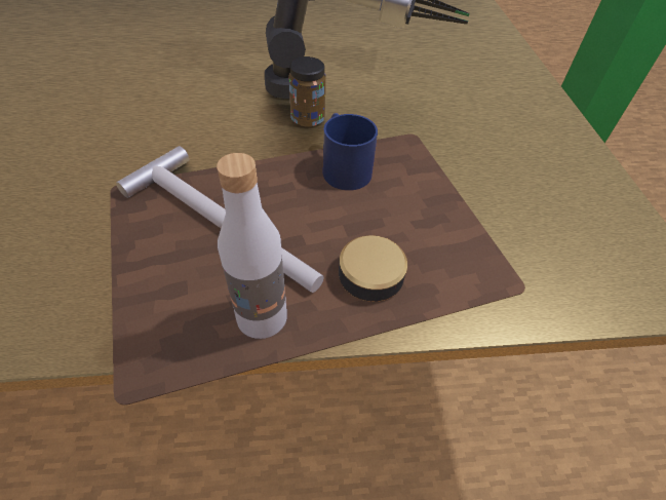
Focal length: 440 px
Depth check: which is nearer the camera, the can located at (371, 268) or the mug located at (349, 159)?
can
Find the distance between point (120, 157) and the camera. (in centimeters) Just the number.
71.1
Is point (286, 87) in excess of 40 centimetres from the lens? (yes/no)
yes
